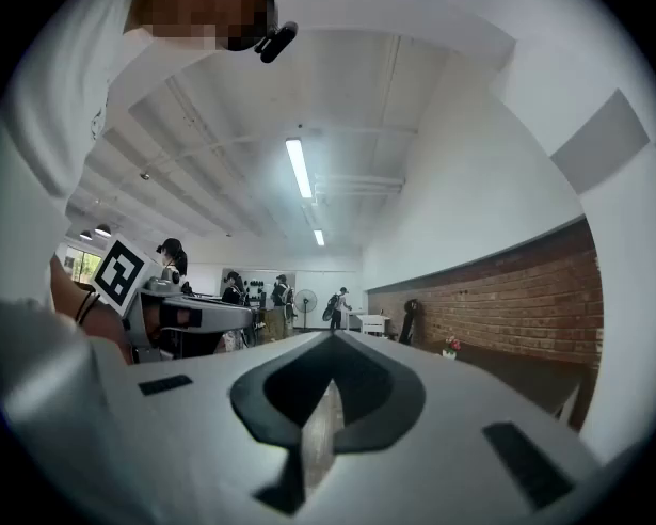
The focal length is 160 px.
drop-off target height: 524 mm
1. Which of the surface at (262,242) or the surface at (361,202) is the shorter distance from the camera?
surface at (361,202)
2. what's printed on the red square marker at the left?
The marker at the left is black and white, not red, and it has a blocky fiducial-style pattern.
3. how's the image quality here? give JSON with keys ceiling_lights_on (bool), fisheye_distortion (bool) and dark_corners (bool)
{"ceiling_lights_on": true, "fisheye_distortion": true, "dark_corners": true}
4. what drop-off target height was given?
The drop-off target height given is 524 mm.
5. What's the range from the camera to the flowers near (450,346) (cm)? No need to be exact.
79
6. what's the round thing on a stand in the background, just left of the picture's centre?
a standing fan
